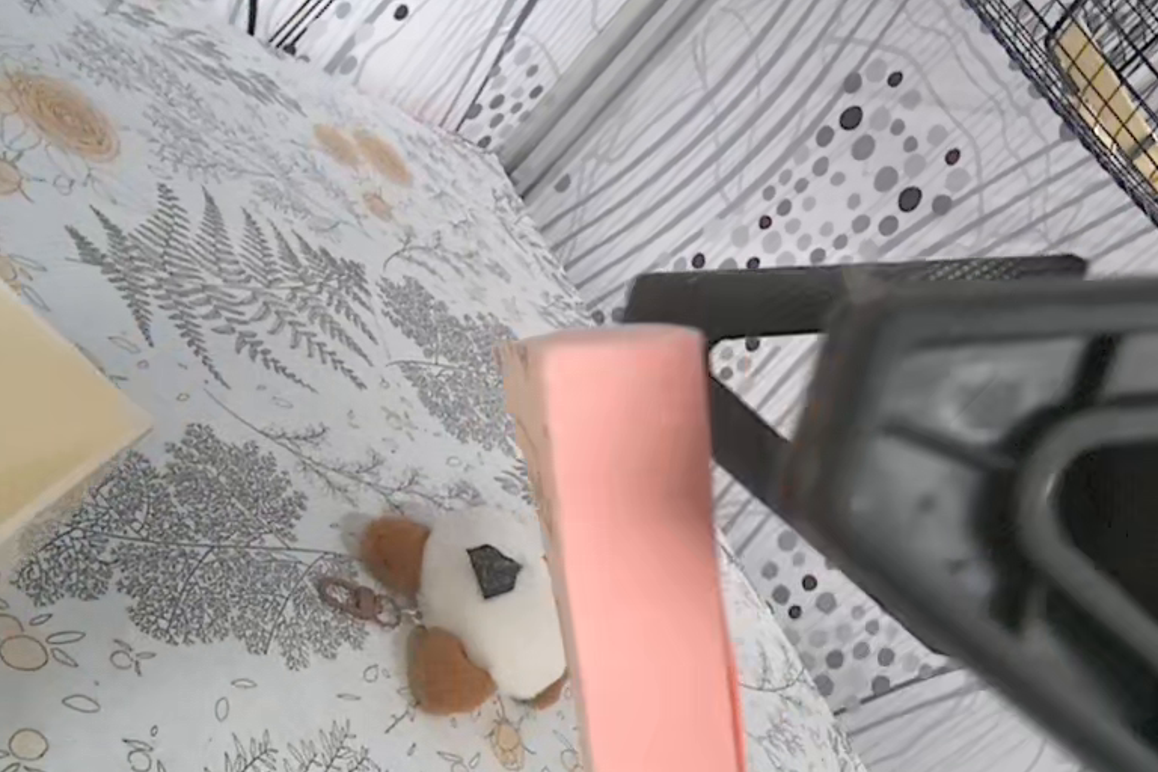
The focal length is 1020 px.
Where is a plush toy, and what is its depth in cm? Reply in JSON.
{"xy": [465, 569], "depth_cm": 37.0}
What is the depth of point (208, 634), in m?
0.305
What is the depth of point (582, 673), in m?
0.075
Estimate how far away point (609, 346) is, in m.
0.073
